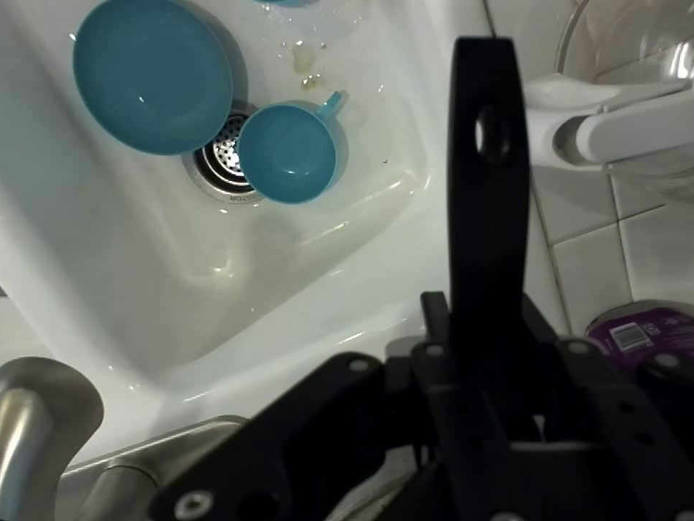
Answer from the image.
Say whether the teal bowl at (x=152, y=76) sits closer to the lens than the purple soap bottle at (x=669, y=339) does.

No

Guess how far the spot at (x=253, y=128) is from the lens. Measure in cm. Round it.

54 cm

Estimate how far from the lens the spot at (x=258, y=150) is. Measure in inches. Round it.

22 in

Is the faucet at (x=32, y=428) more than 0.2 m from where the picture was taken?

Yes

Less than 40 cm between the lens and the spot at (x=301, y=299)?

No

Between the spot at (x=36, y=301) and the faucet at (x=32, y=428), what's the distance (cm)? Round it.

26 cm

